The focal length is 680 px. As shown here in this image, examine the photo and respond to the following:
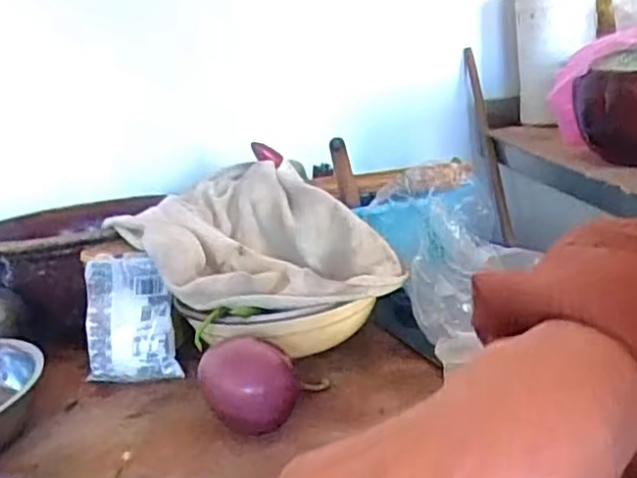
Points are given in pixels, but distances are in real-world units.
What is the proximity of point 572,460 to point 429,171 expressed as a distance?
0.67 metres

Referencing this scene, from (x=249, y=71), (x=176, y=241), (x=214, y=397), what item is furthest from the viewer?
(x=249, y=71)

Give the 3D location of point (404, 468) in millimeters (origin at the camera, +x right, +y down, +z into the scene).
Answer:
(23, 63, 185)

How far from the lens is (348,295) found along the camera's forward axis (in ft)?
2.29

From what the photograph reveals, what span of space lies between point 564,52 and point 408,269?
0.60 metres

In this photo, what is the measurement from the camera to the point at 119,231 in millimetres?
812

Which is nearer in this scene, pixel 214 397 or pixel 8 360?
pixel 214 397

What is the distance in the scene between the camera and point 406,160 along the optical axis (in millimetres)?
1477

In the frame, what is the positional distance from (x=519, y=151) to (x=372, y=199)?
11.87 inches

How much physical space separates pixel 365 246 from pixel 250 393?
24.9 cm

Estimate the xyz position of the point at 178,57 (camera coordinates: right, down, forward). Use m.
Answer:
(-0.172, -0.224, 0.838)

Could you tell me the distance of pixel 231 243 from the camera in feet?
2.71

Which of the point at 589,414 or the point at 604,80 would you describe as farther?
the point at 604,80

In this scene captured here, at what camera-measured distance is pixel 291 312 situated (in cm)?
68.9

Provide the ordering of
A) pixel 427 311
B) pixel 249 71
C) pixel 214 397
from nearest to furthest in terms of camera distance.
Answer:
pixel 214 397 → pixel 427 311 → pixel 249 71

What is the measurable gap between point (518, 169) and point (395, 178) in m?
0.25

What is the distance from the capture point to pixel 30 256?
807mm

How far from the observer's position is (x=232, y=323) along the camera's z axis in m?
0.70

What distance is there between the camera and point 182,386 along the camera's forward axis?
730 mm

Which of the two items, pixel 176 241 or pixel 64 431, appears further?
pixel 176 241

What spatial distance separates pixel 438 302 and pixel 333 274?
0.20 meters

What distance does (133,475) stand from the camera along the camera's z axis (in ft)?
1.92

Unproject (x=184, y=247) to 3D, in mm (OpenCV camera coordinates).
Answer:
(-151, 9, 766)
